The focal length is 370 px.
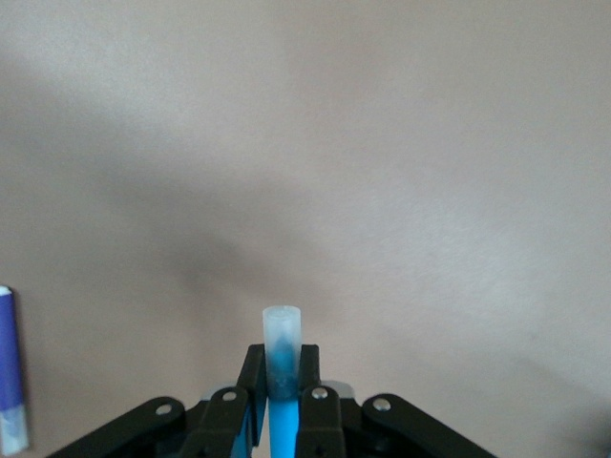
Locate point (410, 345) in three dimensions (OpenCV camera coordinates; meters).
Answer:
(0.080, 0.090, 0.286)

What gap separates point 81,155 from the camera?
0.285 metres

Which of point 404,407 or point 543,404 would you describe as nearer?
point 404,407

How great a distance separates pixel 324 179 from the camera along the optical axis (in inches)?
11.09

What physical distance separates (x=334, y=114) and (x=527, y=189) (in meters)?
0.157

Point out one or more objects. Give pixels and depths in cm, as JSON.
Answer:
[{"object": "blue marker", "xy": [281, 366], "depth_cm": 14.5}]

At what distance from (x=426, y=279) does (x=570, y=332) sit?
12.0 cm

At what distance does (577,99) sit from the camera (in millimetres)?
274

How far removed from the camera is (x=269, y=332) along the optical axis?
0.147 m

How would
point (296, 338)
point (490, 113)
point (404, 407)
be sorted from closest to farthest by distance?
point (404, 407) < point (296, 338) < point (490, 113)

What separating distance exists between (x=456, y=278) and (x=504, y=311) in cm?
4.6

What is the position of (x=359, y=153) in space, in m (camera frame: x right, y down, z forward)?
(0.039, -0.059, 0.280)

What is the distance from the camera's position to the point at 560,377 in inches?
11.22

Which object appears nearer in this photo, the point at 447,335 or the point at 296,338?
the point at 296,338

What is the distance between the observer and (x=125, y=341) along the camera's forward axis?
11.48 inches

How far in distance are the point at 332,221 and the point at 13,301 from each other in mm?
262

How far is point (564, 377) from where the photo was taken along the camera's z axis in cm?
28.5

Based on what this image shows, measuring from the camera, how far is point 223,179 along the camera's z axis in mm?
283
